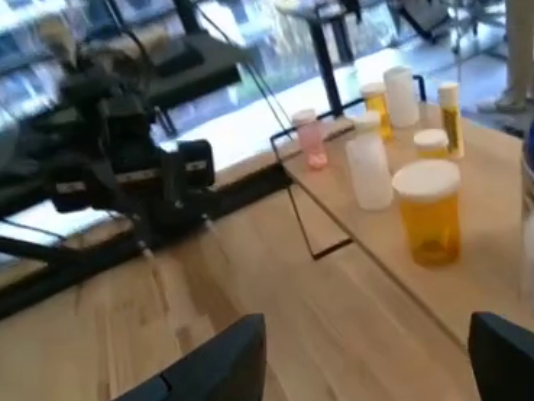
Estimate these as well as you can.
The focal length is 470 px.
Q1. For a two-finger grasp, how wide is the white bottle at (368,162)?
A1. Roughly 3.2 centimetres.

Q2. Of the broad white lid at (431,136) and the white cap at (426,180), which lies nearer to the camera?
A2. That would be the white cap.

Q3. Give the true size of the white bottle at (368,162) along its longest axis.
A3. It's about 8.7 centimetres long.

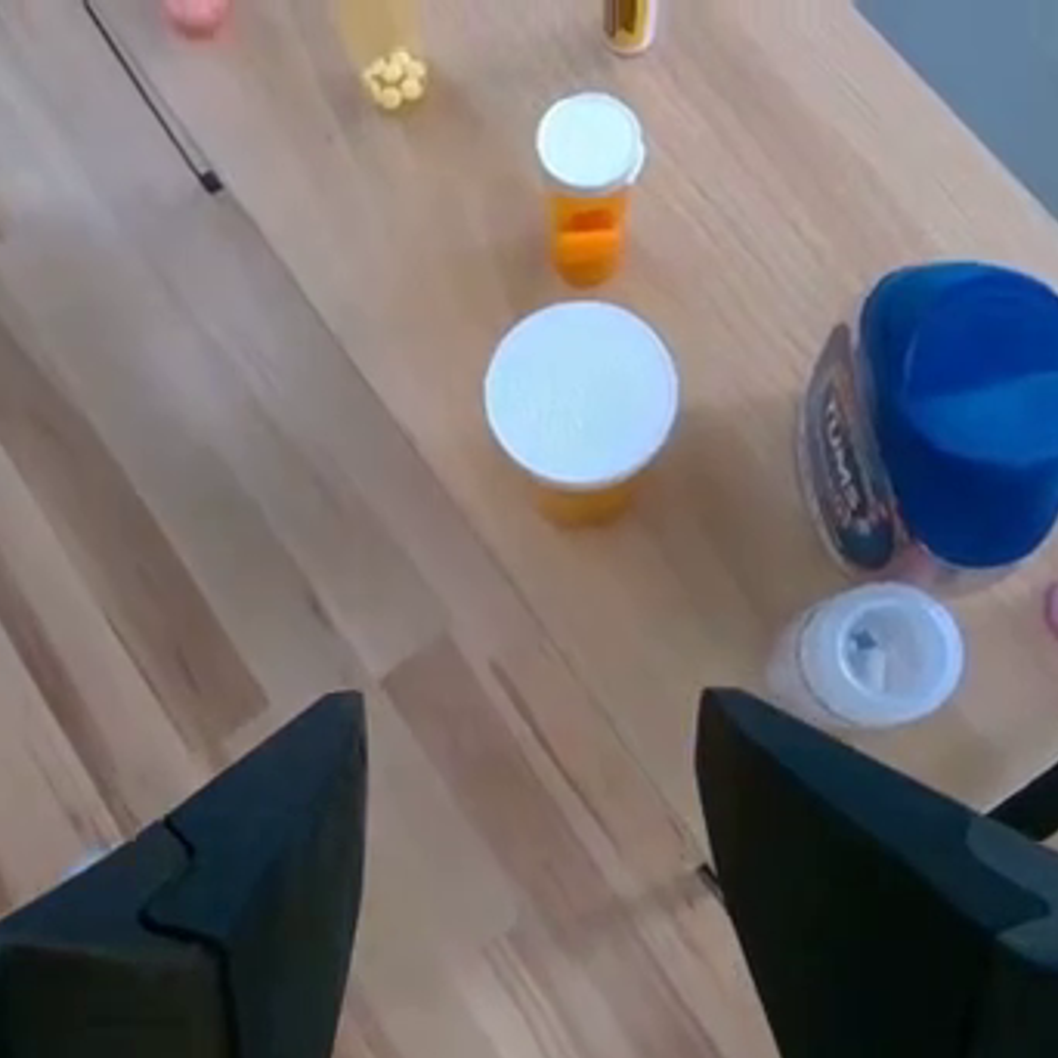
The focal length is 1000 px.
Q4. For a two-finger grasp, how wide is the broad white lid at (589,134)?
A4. Roughly 2.6 centimetres.

